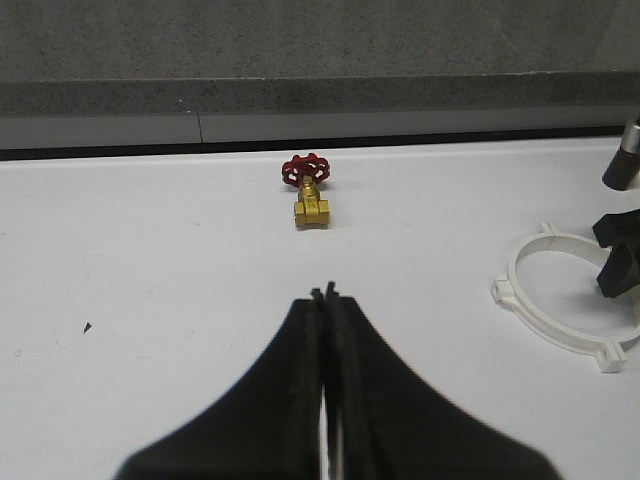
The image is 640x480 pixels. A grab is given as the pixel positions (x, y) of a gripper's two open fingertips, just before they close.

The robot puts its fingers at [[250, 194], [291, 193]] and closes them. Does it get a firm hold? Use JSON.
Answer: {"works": false, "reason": "misses"}

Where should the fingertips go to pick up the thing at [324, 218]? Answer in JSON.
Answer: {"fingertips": [[288, 198], [328, 196]]}

